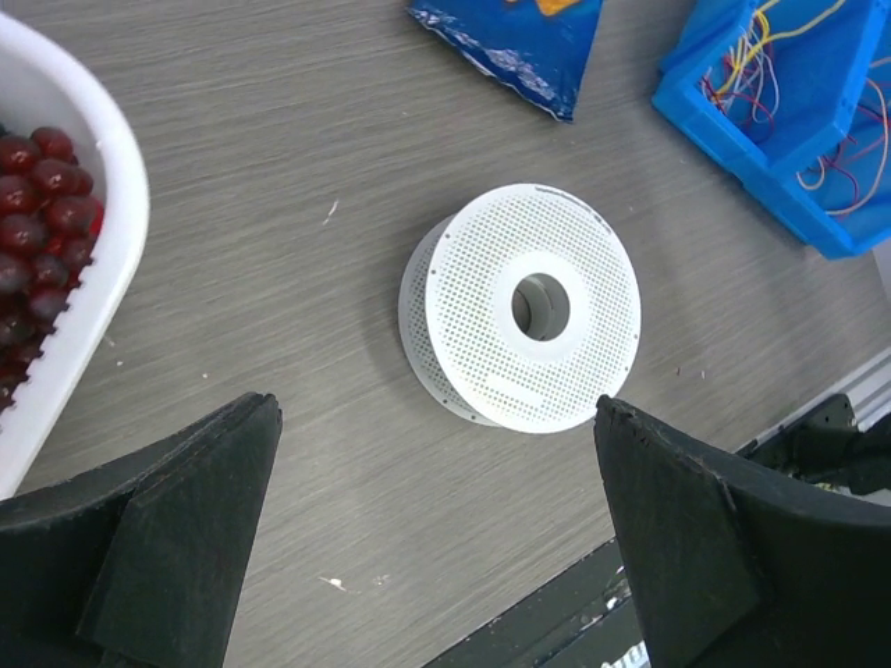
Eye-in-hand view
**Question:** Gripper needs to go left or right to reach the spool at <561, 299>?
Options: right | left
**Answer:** right

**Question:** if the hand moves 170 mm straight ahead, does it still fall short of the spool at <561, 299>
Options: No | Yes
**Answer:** Yes

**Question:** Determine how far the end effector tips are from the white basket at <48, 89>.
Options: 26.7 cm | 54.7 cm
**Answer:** 26.7 cm

